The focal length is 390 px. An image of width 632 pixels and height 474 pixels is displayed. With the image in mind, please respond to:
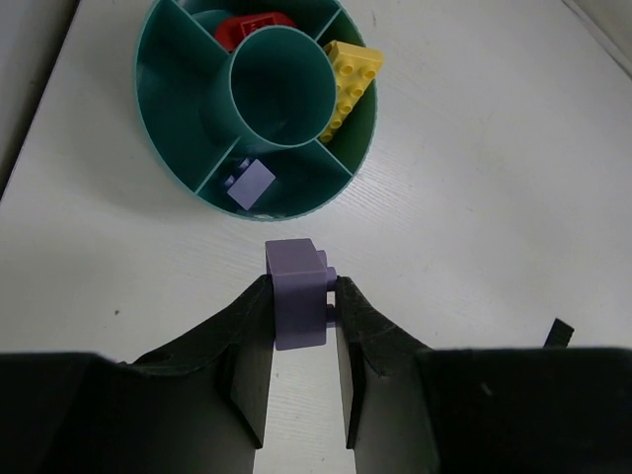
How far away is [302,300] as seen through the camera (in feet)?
0.478

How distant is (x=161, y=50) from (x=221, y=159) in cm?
9.6

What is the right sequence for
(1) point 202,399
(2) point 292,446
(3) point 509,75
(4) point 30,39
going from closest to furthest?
(1) point 202,399 < (4) point 30,39 < (2) point 292,446 < (3) point 509,75

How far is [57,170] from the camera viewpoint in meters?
0.265

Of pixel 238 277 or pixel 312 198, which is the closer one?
pixel 312 198

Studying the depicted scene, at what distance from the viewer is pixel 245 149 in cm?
23.8

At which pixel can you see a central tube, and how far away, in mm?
[281,84], 266 mm

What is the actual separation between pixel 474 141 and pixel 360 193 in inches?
6.13

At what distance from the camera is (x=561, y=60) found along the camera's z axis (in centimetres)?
46.6

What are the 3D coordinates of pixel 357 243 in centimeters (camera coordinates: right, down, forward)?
(3.8, 0.1, 37.9)

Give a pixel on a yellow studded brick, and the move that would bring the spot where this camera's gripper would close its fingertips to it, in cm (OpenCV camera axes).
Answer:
(351, 84), offset (2.6, -11.7, 9.6)

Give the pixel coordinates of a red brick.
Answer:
(252, 28)

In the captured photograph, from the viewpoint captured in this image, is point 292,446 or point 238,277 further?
point 292,446

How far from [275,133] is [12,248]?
0.199 meters

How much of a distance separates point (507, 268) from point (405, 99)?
0.822 feet

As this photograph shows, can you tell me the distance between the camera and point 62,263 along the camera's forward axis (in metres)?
0.275

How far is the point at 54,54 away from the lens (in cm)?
25.7

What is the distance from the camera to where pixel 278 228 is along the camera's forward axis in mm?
342

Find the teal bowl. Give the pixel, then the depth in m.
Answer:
[170,118], 0.270 m

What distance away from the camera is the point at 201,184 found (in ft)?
0.711

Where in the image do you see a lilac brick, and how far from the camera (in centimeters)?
[296, 291], 14.4 centimeters

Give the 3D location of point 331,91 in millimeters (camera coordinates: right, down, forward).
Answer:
(7, -86, 220)
